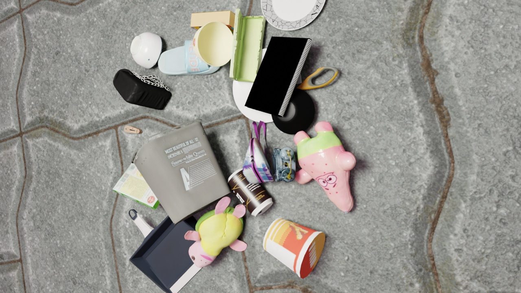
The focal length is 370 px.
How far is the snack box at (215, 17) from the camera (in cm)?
108.0
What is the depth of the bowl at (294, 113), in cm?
97.5
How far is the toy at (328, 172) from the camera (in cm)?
93.9
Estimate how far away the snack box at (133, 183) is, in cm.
117.3
